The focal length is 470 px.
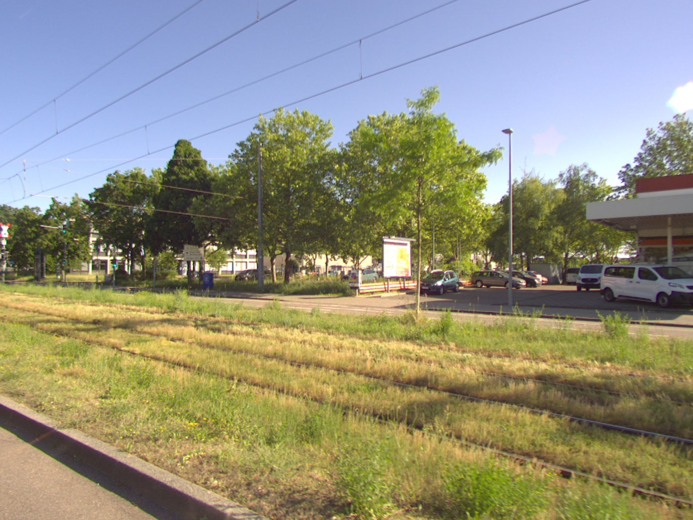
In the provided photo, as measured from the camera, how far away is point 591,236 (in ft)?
177

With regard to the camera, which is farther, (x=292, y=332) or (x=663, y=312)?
(x=663, y=312)

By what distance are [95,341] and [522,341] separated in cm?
974

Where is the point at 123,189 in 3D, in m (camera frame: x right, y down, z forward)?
(-25.52, -7.84, 51.72)

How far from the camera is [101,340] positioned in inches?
422

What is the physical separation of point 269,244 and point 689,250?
27765mm

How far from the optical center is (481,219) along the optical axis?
39145 millimetres

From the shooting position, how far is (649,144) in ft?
189

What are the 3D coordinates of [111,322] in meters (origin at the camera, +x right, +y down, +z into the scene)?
(-7.62, 1.96, 14.61)

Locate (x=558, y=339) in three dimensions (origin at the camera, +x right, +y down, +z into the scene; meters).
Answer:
(4.60, 1.68, 10.53)

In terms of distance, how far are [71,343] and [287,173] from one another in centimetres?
2963

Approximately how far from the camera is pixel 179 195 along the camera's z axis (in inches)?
1667

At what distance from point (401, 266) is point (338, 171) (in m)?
8.41

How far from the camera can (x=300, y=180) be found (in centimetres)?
3831

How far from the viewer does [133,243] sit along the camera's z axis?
50.2 meters

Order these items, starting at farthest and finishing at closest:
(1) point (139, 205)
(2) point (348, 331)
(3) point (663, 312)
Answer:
(1) point (139, 205) → (3) point (663, 312) → (2) point (348, 331)

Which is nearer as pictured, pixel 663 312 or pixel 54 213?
pixel 663 312

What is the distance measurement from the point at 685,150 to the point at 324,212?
4239 cm

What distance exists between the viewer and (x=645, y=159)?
59.3 meters

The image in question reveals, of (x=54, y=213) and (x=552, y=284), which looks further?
(x=54, y=213)

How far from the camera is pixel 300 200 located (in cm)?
3689

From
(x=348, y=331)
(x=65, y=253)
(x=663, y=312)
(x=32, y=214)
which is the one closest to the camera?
(x=348, y=331)

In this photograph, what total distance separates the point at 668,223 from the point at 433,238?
612 inches
